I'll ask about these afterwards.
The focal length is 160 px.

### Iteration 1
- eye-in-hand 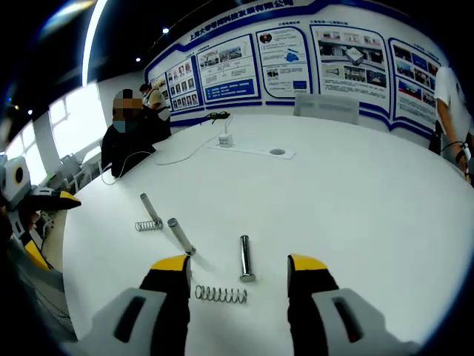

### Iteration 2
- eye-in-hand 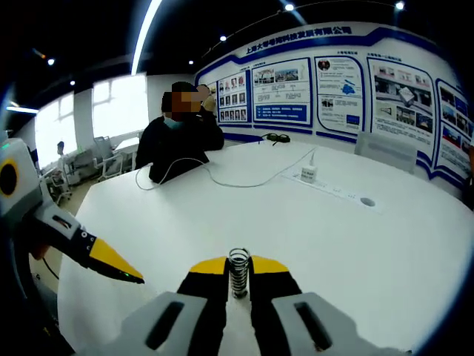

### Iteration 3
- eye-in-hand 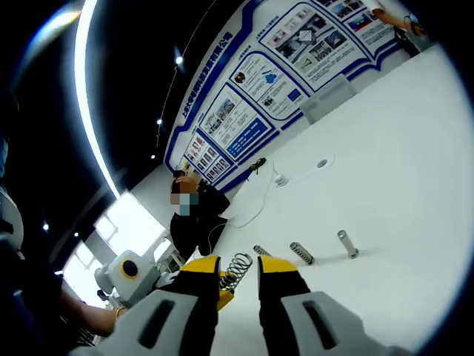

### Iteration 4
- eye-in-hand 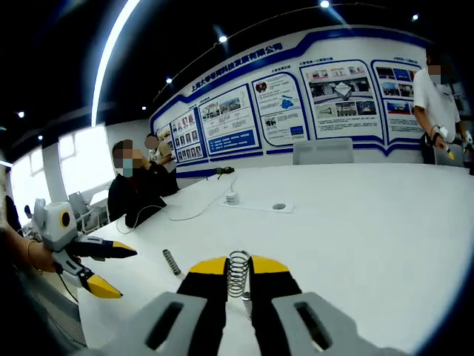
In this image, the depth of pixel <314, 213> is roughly 37.3 cm.
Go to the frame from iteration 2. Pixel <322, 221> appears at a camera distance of 23.5 cm.
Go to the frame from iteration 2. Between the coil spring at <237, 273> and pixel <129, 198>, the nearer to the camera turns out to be the coil spring at <237, 273>.
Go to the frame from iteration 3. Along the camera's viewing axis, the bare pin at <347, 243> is 15.4 cm out.
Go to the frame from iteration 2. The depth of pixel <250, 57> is 225.0 cm.
